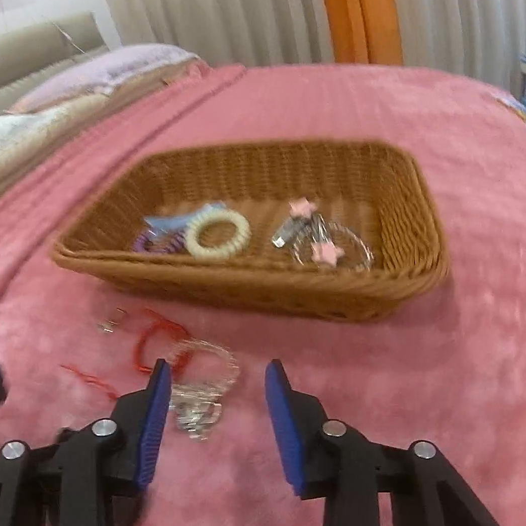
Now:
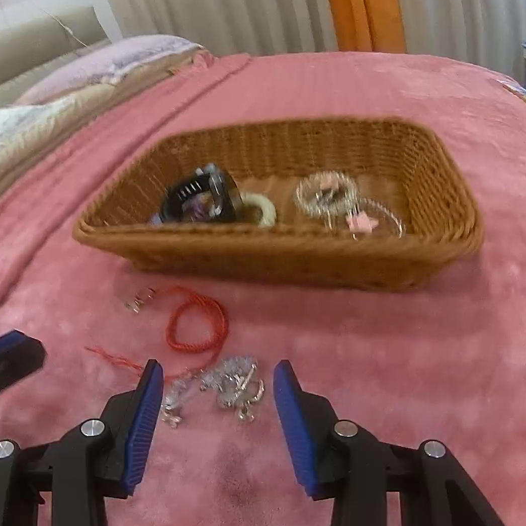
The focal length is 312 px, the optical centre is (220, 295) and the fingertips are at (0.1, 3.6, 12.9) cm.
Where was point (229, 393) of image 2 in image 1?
[188, 415]
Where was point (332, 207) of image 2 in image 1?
[300, 236]
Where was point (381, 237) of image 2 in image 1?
[338, 272]
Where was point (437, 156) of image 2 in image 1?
[411, 182]
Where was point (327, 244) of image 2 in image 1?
[285, 277]
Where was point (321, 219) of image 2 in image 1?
[287, 248]
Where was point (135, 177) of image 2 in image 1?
[114, 198]
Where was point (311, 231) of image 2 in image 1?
[269, 265]
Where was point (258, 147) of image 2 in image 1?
[235, 168]
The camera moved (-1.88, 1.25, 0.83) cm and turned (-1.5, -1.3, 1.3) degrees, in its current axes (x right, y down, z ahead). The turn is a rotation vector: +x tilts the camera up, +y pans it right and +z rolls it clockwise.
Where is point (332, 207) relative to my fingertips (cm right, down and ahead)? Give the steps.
Same point in image 1: (300, 236)
Lens distortion: too large to triangulate
Depth ≈ 20.6 cm
Right of the camera ≈ 8.0 cm
Down from the camera ≈ -6.3 cm
From the fingertips = (right, down, depth) - fingertips = (8.0, -6.3, 20.6) - (0.1, 3.6, 12.9) = (7.9, -9.9, 7.7) cm
Would closing now pinch that exact spot? no
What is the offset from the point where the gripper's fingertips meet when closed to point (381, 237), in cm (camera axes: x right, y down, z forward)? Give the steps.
Same point in image 1: (338, 272)
Lens distortion: too large to triangulate
Depth ≈ 13.3 cm
Right of the camera ≈ 7.7 cm
Down from the camera ≈ -2.8 cm
From the fingertips = (right, down, depth) - fingertips = (7.7, -2.8, 13.3) - (0.1, 3.6, 12.9) = (7.6, -6.4, 0.4) cm
Would closing now pinch that exact spot? no
